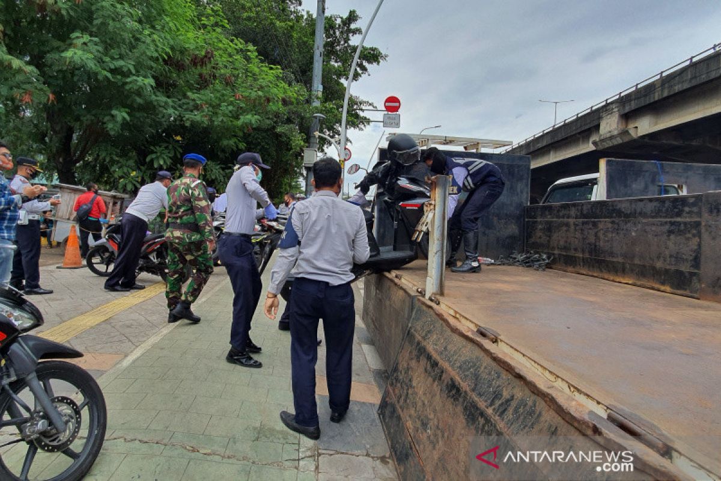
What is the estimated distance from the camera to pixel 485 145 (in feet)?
21.9

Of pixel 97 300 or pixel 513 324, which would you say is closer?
pixel 513 324

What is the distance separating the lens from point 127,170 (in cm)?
1032

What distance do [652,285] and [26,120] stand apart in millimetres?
13550

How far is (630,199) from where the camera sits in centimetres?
350

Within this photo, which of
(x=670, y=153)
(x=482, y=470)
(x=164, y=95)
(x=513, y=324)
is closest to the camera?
(x=482, y=470)

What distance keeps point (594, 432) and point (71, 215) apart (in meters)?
11.2

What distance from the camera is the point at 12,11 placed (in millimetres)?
8047

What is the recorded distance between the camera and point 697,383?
1.46 m

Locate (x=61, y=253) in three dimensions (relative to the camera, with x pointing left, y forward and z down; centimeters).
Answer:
(726, 992, 31)

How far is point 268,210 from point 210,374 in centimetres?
163

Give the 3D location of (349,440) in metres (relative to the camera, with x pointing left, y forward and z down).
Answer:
(0.07, 2.59, 1.27)

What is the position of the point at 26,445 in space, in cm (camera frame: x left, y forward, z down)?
(173, 211, 106)

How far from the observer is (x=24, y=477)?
183cm

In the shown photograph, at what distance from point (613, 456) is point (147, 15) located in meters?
12.0

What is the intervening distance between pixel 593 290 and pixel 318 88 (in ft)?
48.3

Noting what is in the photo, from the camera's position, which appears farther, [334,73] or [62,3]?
[334,73]

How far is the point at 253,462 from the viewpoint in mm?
2238

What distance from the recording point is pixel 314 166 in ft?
9.18

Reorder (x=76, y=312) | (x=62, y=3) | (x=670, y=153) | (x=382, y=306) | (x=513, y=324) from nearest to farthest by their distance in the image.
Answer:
(x=513, y=324) < (x=382, y=306) < (x=76, y=312) < (x=62, y=3) < (x=670, y=153)

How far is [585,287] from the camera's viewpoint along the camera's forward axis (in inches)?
133

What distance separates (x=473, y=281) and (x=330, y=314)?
5.03 ft

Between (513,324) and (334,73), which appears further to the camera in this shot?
(334,73)
